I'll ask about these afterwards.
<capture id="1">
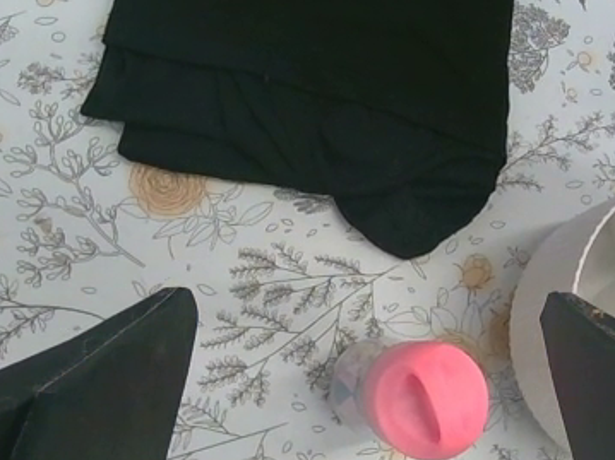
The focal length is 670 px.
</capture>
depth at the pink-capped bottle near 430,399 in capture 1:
22.1 centimeters
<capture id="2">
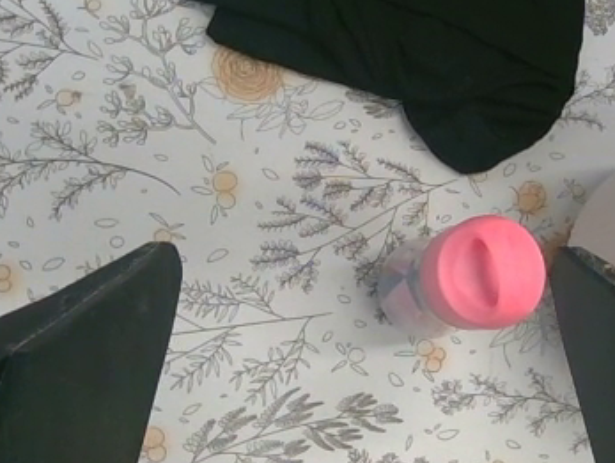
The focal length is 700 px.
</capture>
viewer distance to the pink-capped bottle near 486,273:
24.7 centimeters
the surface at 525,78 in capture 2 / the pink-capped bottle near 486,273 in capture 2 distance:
16.9 centimeters
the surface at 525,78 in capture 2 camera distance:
37.1 centimeters
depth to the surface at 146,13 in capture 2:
38.1 centimeters
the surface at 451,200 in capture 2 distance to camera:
38.1 centimeters
